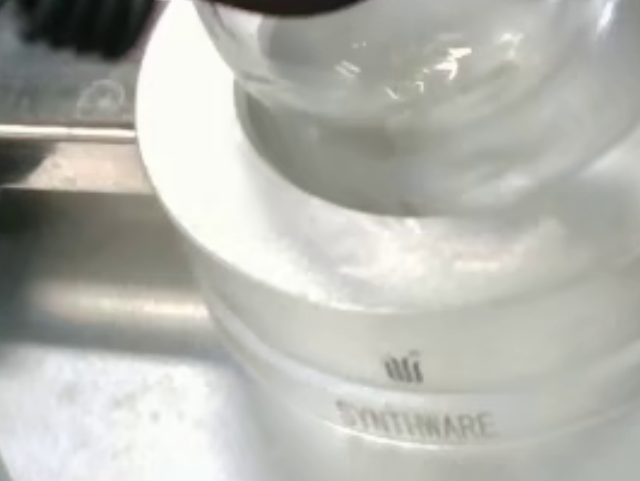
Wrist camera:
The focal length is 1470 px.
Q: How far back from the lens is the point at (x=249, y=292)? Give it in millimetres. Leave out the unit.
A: 166
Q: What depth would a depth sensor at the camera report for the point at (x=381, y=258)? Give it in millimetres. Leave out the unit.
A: 160
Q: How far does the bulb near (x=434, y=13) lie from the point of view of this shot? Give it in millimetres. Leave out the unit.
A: 146
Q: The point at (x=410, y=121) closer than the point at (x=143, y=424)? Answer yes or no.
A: Yes
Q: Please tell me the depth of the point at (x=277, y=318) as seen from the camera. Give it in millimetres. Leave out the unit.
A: 167
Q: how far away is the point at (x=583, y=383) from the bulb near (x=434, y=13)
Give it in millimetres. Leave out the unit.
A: 46
